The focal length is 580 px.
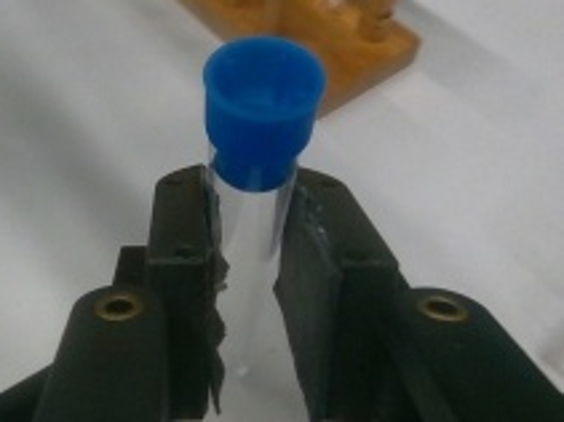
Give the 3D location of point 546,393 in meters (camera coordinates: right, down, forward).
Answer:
(0.025, 0.018, 0.062)

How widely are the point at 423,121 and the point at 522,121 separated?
0.04m

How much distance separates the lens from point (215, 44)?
29.0 cm

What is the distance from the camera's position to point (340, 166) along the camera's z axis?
0.26m

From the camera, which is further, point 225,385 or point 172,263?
point 225,385

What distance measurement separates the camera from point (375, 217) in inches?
9.60

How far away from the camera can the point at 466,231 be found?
0.25 m

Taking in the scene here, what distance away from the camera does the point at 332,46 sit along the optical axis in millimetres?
276

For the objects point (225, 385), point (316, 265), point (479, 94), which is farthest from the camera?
point (479, 94)

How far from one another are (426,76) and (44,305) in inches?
8.13

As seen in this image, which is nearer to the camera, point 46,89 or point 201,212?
point 201,212

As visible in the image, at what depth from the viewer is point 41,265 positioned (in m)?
0.21

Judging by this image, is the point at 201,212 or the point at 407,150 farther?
the point at 407,150

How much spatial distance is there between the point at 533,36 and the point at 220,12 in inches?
6.43

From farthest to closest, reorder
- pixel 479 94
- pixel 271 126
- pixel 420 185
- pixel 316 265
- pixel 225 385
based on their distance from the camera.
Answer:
pixel 479 94 > pixel 420 185 > pixel 225 385 > pixel 316 265 > pixel 271 126

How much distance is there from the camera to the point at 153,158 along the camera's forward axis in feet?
0.81

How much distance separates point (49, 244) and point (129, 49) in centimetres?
11.6

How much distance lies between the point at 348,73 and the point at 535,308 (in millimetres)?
121

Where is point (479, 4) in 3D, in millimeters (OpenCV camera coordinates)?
(106, -113, 331)

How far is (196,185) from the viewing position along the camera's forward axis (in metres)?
0.10

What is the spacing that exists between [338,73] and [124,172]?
0.11 metres

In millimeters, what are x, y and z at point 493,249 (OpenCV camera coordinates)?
(81, 15, 243)

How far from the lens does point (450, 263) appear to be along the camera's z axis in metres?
0.24
